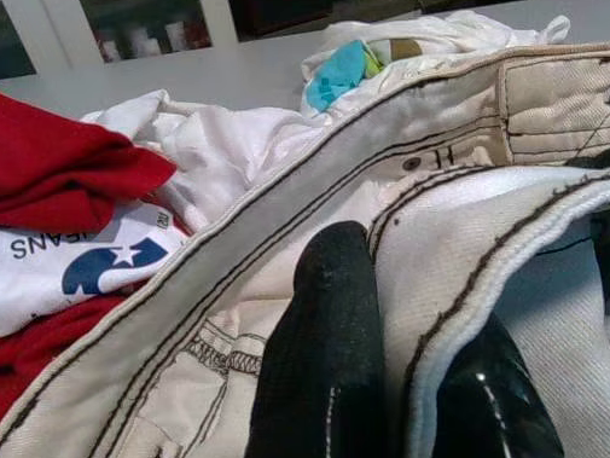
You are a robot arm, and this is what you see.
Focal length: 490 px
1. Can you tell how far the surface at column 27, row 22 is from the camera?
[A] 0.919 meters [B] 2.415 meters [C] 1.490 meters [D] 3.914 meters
[A] 0.919 meters
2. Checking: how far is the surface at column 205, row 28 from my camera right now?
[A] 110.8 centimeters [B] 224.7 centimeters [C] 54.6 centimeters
[A] 110.8 centimeters
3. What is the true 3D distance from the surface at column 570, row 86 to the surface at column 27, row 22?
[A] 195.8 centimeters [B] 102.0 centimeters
[B] 102.0 centimeters
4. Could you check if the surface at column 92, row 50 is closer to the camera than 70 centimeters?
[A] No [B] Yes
[A] No
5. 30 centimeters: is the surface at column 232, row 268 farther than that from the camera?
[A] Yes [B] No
[B] No
